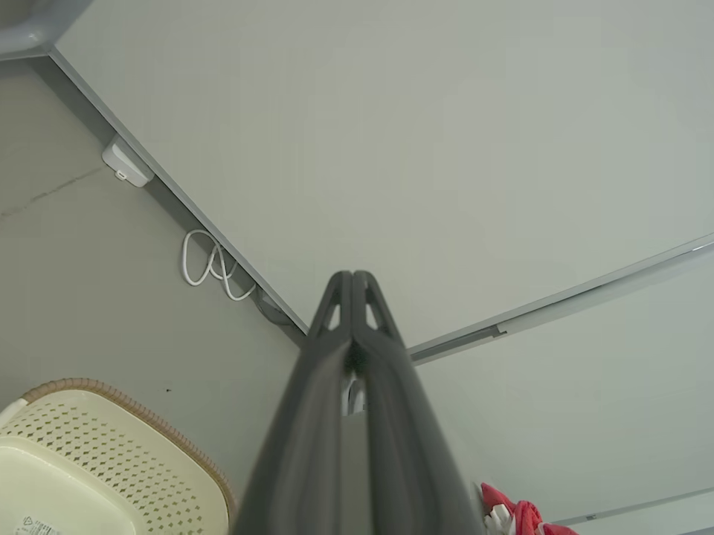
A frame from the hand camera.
**is the surface at (402,83) closer than 32 centimeters to the camera**
no

**Depth estimate for the surface at (675,296), please.**
79.8 centimeters

**How far do you reckon the surface at (402,83) is from the surface at (619,481)?**
148.6 centimeters

**Which object has the greater depth, the surface at (646,81) or the surface at (619,481)?**
the surface at (619,481)

**Pick the nearer of the surface at (230,302) and the surface at (65,44).**
the surface at (65,44)

**Please tell me the depth of the surface at (152,100) as seen from the camera.**
63.8 centimeters

**Tell me how far it is between the surface at (675,296) and the surface at (65,44).**
132.3 centimeters

